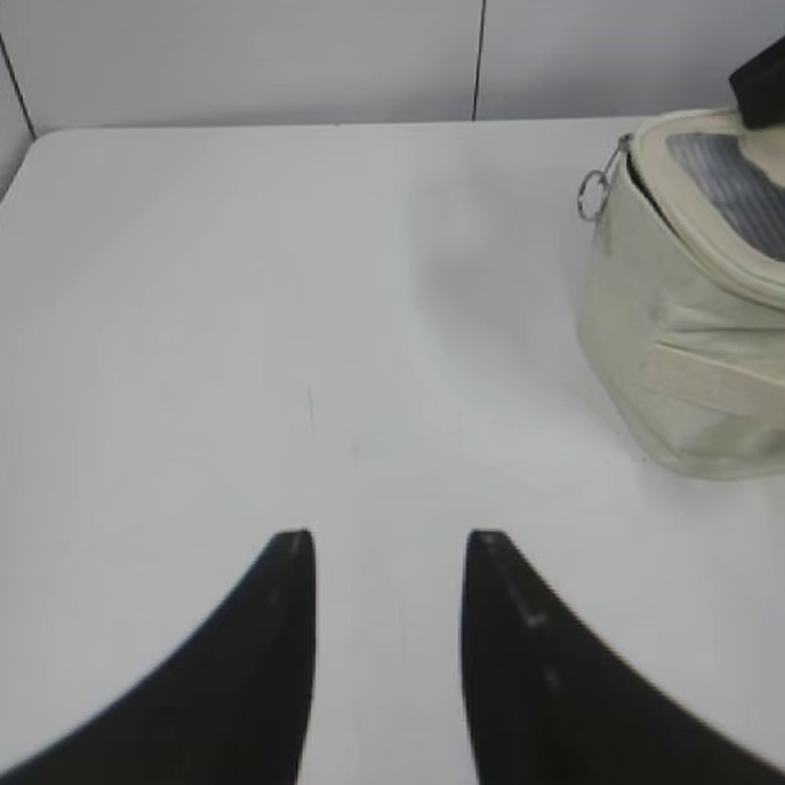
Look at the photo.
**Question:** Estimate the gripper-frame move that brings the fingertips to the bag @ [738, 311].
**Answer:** right 165 millimetres, down 34 millimetres, forward 258 millimetres

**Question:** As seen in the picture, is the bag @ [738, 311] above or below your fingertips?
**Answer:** above

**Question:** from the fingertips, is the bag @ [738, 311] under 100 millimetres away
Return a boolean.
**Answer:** false

